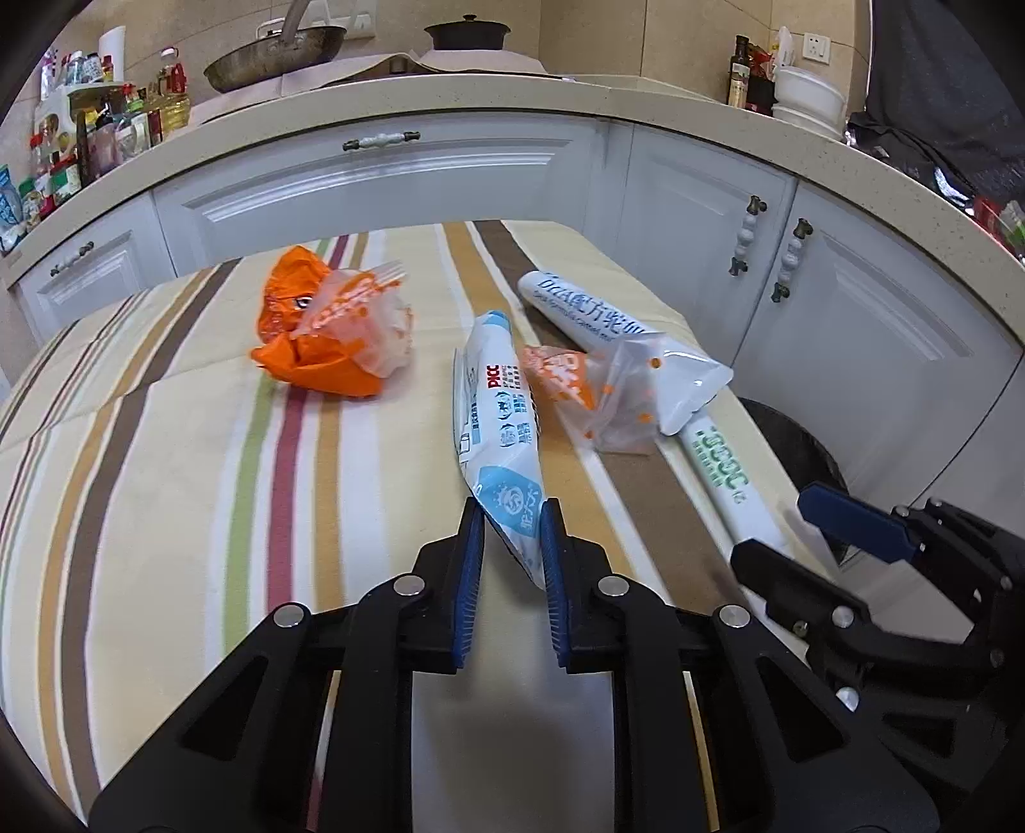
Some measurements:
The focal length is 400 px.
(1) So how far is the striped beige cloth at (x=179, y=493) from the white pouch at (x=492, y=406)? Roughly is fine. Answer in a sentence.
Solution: From the striped beige cloth at (x=179, y=493) to the white pouch at (x=492, y=406) it is 0.16 metres.
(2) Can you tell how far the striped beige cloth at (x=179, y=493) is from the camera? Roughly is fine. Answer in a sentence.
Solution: Seen from the camera, the striped beige cloth at (x=179, y=493) lies at a depth of 0.13 metres.
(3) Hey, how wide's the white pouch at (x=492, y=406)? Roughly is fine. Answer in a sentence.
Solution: The width of the white pouch at (x=492, y=406) is 0.03 metres.
